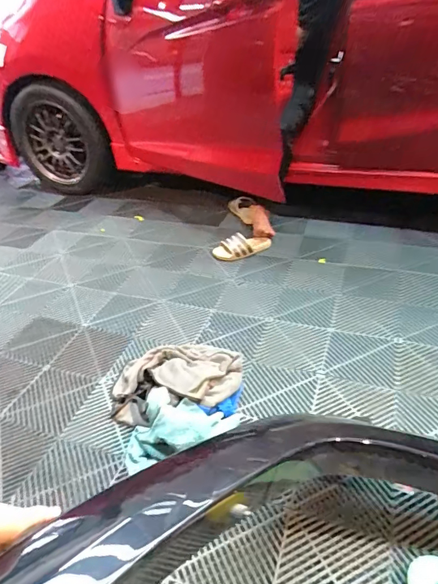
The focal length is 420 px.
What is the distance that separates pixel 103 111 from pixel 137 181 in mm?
400

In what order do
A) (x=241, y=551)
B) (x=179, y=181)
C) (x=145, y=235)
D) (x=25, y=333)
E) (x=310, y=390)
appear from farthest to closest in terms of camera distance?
1. (x=179, y=181)
2. (x=145, y=235)
3. (x=25, y=333)
4. (x=310, y=390)
5. (x=241, y=551)

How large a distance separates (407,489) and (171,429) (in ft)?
1.695

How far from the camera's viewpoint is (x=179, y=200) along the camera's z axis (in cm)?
204.5

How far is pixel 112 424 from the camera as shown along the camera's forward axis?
1.068 metres

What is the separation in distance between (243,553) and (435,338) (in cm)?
81.1

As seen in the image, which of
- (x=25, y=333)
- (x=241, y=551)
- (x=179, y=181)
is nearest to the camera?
(x=241, y=551)

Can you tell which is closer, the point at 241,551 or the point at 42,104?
the point at 241,551

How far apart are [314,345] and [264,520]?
0.543 m

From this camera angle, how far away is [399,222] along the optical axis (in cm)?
190.4

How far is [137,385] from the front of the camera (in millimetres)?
1118

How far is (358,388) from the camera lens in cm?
112.5

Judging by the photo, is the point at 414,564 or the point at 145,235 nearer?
the point at 414,564

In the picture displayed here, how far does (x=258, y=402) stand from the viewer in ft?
3.594

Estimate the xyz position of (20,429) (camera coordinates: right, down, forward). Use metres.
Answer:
(-0.507, 0.350, 1.077)

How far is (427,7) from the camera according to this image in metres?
1.594

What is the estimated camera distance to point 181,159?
1.755 m

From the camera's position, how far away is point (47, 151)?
2271 mm

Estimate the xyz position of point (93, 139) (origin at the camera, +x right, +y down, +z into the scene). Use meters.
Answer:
(-0.636, -0.774, 2.146)

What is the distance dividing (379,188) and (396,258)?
387 mm

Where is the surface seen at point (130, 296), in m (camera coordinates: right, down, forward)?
(-0.324, 0.018, 1.547)

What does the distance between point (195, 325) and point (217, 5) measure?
117.9 centimetres
